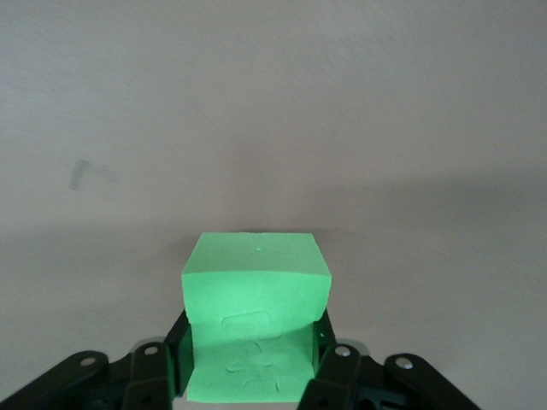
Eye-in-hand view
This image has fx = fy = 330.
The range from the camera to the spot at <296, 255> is 15.4 centimeters.
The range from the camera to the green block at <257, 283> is 13.4 centimeters.
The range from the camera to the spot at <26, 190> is 20.2 centimeters.
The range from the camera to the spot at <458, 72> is 20.1 centimeters.
